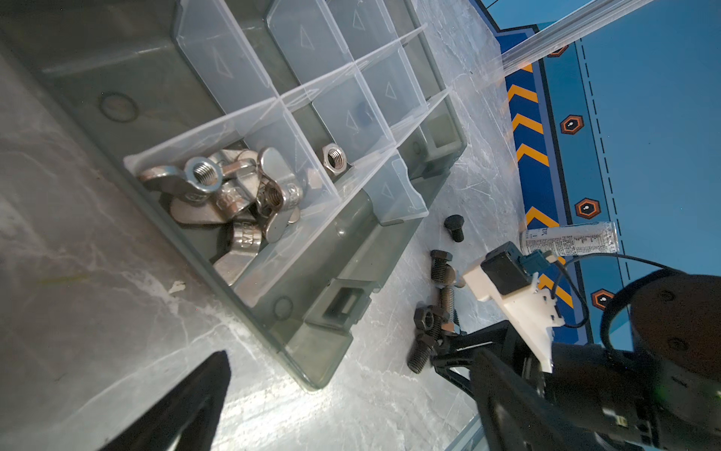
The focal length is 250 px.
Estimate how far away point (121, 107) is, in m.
0.132
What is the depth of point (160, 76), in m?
0.146
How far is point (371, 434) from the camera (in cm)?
21.6
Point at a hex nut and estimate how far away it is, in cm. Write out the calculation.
Position in the image: (334, 158)
Edge pixels: (327, 145), (341, 173)
Size in the image = √((341 − 327)² + (173 − 145)²) = 31 px
Real size ≈ 2.4 cm
Distance from the camera = focal length × real size ÷ size in the image = 250 × 2.4 ÷ 31 = 19.4 cm
